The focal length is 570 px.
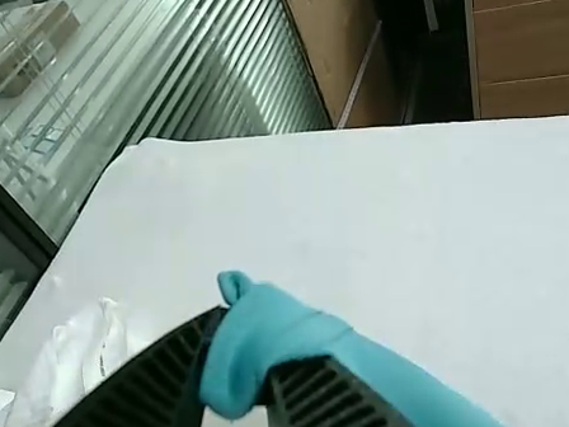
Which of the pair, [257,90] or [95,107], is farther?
[257,90]

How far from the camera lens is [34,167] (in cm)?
67.0

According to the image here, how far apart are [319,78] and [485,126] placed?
1.03 meters

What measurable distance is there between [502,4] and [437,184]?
3.294 ft

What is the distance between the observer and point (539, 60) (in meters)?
1.40

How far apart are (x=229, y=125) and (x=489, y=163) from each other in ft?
2.17

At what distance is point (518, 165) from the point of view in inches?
20.56

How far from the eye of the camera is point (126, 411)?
9.6 cm

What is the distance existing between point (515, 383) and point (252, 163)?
0.36 meters

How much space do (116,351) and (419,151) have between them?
34.2cm

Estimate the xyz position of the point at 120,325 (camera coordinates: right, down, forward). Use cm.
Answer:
(-14.5, 9.9, 49.9)

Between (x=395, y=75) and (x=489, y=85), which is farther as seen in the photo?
(x=395, y=75)

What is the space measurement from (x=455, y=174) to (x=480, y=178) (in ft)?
0.08

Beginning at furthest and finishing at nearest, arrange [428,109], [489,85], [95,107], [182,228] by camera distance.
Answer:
[428,109], [489,85], [95,107], [182,228]

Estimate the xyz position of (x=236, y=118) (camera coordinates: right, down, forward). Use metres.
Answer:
(-0.094, -0.187, 1.144)

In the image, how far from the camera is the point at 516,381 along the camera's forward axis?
38.8 cm

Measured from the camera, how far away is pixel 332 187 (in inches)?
22.68

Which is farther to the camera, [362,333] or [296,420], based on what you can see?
[362,333]

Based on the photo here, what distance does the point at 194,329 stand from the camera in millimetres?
124

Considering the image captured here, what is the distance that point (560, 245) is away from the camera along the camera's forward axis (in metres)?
0.45

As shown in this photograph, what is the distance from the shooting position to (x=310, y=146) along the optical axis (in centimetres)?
63.3

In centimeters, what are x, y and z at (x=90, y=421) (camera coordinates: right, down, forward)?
(-3.2, 3.4, 9.2)

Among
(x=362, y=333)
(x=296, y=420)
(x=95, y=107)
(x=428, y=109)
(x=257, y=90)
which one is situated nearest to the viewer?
(x=296, y=420)
